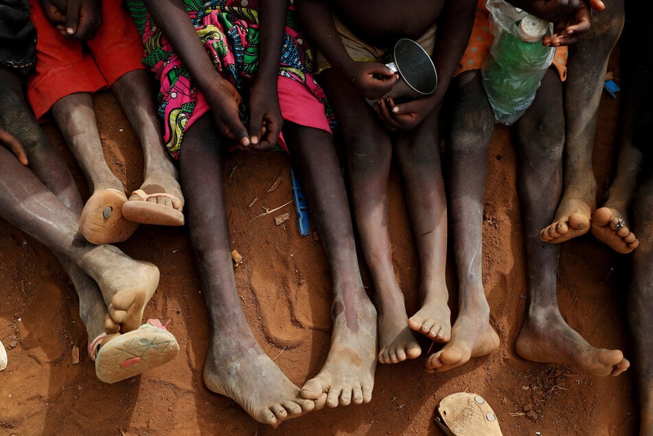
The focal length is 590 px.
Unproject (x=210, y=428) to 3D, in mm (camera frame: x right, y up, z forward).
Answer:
(-401, -725, 2045)

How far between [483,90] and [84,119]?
5.20 ft

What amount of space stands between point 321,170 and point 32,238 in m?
1.11

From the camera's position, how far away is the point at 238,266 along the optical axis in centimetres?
227

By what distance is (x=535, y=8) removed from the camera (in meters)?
2.10

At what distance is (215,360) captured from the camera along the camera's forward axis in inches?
80.3

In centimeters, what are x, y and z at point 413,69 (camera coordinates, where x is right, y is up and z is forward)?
(32, 55, 220)

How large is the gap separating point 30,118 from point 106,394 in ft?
3.47

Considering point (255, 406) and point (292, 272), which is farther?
point (292, 272)

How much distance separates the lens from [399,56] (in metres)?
2.19

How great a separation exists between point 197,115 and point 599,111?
178 centimetres

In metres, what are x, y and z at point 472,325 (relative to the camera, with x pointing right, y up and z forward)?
(0.52, -0.38, 2.10)

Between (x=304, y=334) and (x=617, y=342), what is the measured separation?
3.99 ft

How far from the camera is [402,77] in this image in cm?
215

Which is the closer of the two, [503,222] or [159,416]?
[159,416]

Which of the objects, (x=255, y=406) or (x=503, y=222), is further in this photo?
(x=503, y=222)

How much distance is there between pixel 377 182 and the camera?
228cm

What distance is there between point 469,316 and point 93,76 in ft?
5.69

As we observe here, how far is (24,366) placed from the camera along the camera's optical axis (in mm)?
2066

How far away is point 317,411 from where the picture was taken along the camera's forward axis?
210 cm

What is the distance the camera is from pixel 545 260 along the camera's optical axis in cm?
230
